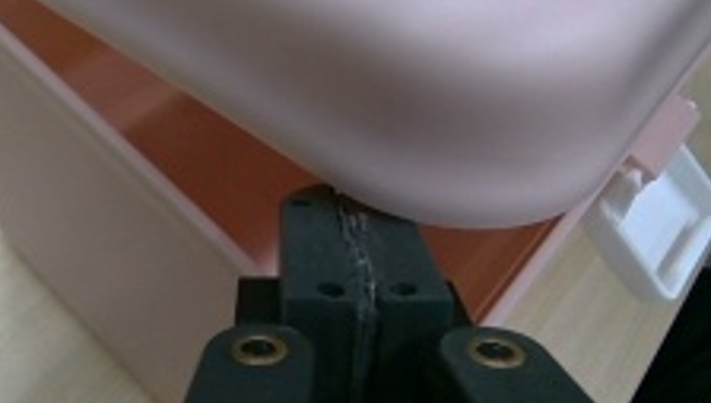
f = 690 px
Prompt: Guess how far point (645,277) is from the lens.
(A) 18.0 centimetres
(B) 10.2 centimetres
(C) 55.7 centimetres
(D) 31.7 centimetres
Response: A

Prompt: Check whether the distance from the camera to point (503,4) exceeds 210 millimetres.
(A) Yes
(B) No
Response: B

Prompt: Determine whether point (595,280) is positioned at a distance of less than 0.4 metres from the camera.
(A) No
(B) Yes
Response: B

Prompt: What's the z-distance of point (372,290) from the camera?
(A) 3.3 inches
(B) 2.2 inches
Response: A

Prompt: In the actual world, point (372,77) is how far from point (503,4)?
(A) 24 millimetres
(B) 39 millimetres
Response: A

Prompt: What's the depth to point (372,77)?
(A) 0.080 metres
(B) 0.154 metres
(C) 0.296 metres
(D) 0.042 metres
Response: A

